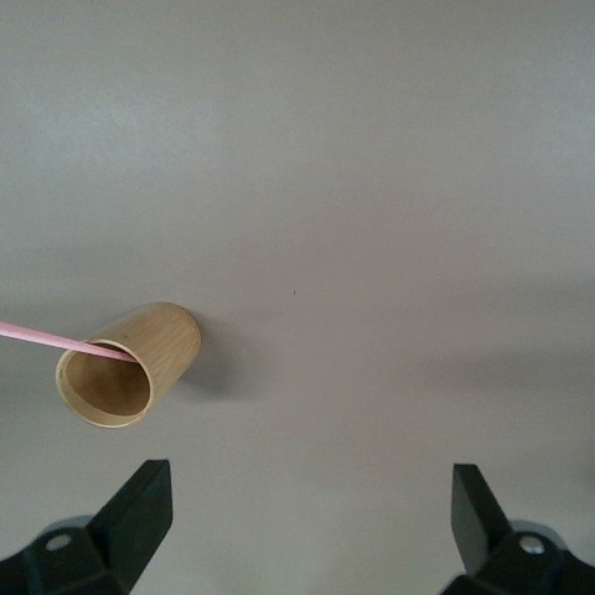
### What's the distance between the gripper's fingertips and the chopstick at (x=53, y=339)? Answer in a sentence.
Measured at the fingertips, my distance to the chopstick at (x=53, y=339) is 280 mm.

